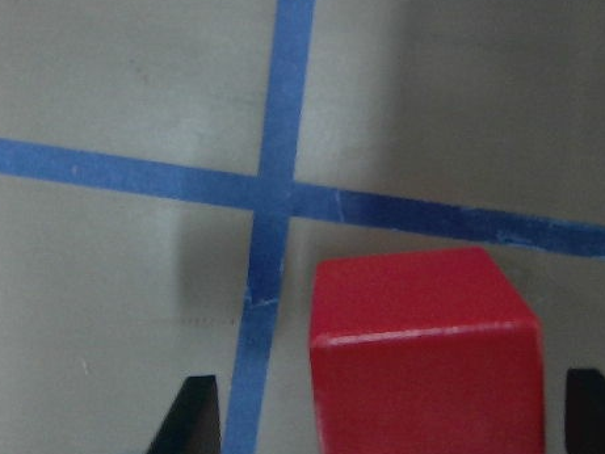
**Work out how far left or right the red block is from the claw. [centimeters] Use signs: + is right.**
0.6

**How far is the red block from me, looking through this camera, in centimeters?**
13.0

